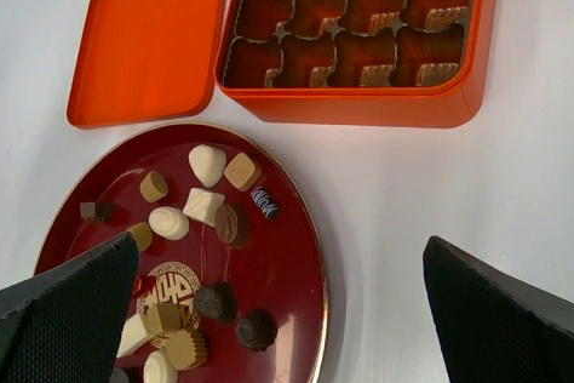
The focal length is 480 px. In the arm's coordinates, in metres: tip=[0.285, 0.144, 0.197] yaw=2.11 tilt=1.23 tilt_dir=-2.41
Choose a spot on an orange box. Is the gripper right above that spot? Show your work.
Orange box: pixel (346, 106)
Where the gripper would land: (420, 298)
Offset right in the image ≈ -0.028 m
Offset up in the image ≈ 0.123 m
Image right, in the arm's axes = (cos(yaw), sin(yaw)) = (cos(2.11), sin(2.11)) = (-0.513, 0.858)
Image up, in the arm's axes = (-sin(yaw), cos(yaw)) = (-0.858, -0.513)
Move = offset right · image right + offset up · image up = -0.028 · (-0.513, 0.858) + 0.123 · (-0.858, -0.513) = (-0.091, -0.087) m
New position = tip + move = (0.285, 0.144) + (-0.091, -0.087) = (0.194, 0.057) m
Length of the move = √((-0.091)² + (-0.087)²) = 0.126 m
Lined up (within 0.02 m)? 0.126 ≥ 0.02, so no
